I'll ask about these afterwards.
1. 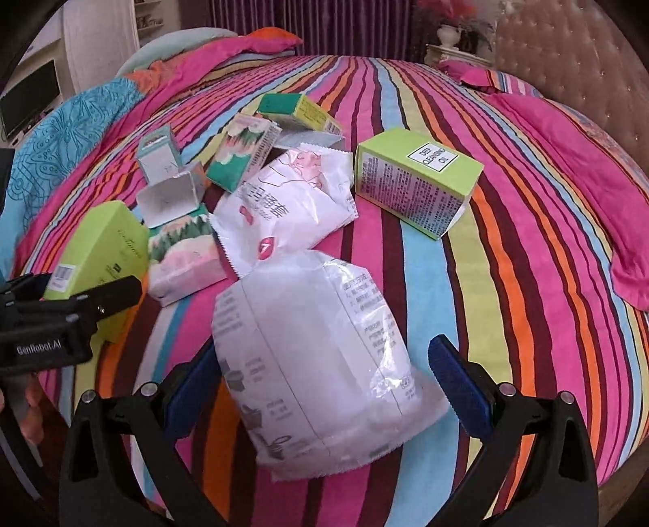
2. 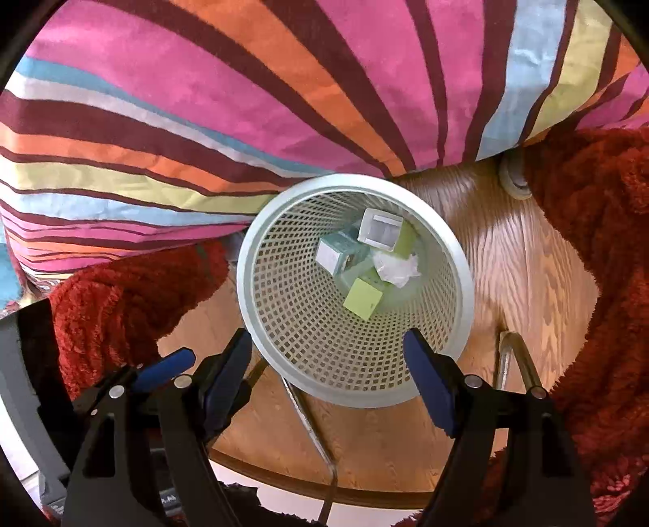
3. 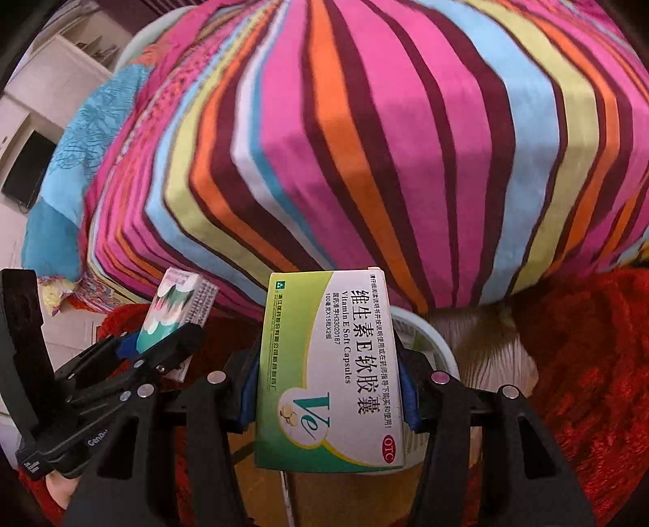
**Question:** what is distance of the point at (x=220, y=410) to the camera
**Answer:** About 0.065 meters

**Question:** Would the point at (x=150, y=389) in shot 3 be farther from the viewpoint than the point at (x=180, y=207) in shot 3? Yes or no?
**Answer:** No

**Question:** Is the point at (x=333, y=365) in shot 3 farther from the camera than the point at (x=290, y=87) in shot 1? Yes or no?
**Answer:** No

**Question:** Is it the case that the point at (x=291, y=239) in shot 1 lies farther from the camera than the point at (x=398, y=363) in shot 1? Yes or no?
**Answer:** Yes

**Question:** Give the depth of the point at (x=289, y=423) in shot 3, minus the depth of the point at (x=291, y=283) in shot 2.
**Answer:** -0.277 meters

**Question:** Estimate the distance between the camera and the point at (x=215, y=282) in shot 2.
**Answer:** About 0.390 meters

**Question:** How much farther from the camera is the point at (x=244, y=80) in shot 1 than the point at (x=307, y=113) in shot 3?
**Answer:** 0.426 meters

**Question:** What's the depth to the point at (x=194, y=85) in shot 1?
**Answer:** About 0.508 meters

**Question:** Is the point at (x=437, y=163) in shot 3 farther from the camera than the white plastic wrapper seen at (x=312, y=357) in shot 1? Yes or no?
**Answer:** Yes

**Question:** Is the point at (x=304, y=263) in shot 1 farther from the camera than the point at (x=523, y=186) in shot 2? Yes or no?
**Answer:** No

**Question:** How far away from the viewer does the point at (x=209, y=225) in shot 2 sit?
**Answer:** About 0.250 meters

